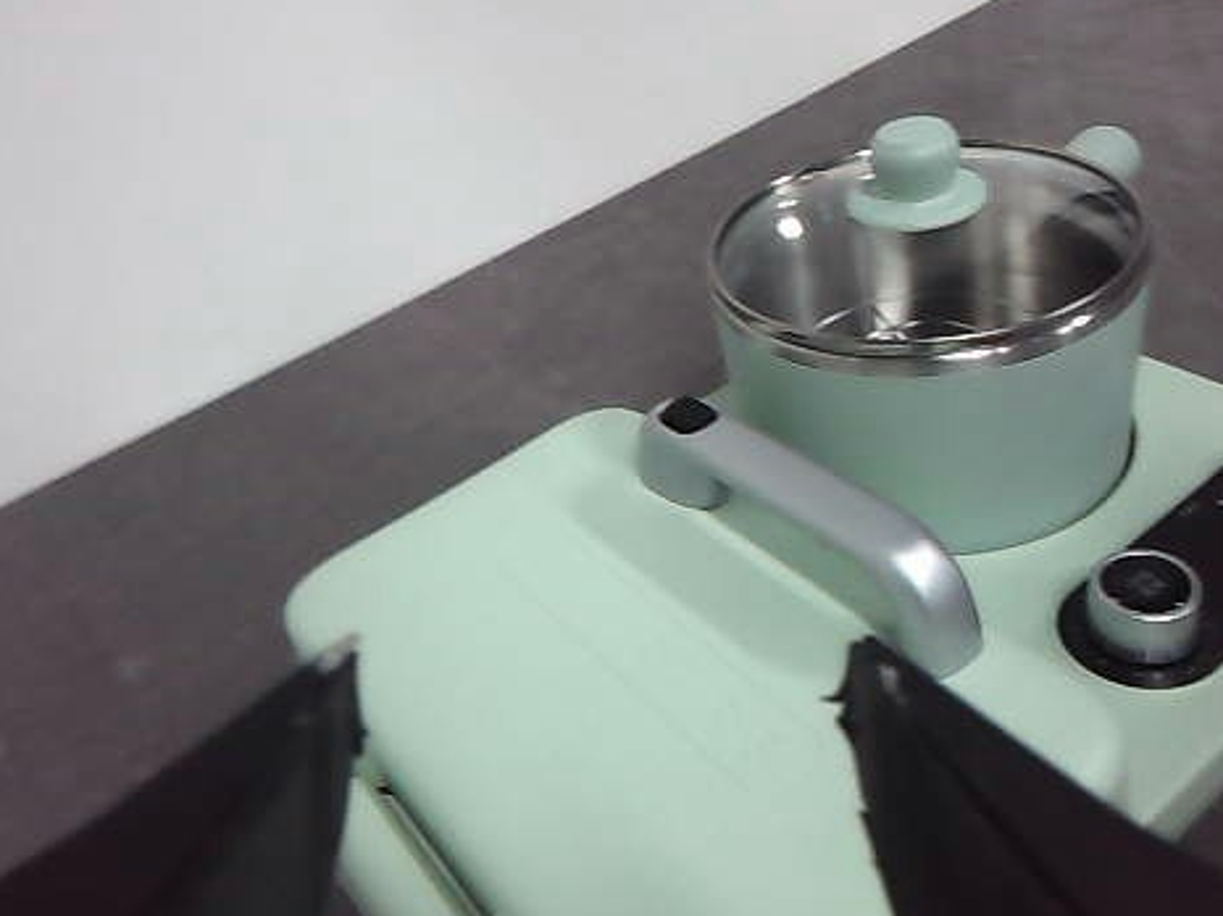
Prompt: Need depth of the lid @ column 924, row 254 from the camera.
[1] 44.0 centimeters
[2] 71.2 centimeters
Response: [1]

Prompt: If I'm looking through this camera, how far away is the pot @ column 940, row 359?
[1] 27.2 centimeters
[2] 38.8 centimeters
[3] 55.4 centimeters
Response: [2]

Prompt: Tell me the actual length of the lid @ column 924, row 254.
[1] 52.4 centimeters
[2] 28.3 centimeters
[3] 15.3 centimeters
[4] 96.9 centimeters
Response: [3]

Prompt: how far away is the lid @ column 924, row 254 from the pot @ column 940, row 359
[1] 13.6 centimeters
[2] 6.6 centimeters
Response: [2]

